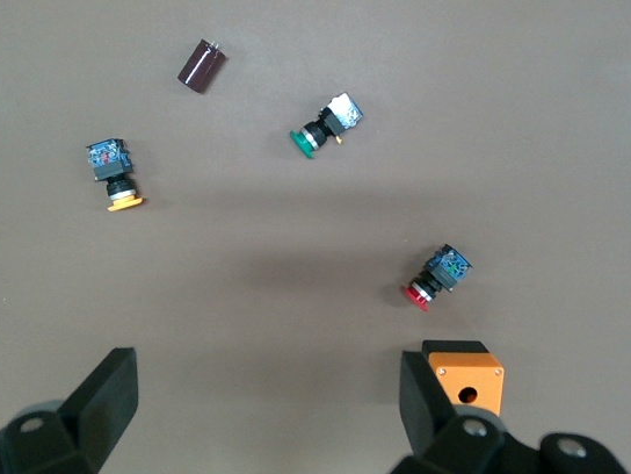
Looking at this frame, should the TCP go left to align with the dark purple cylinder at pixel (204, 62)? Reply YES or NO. YES
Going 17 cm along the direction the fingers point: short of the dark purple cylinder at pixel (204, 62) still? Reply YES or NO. YES
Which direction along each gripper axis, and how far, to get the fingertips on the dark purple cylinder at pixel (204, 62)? left by 9.1 cm; up by 16.7 cm; forward by 34.2 cm
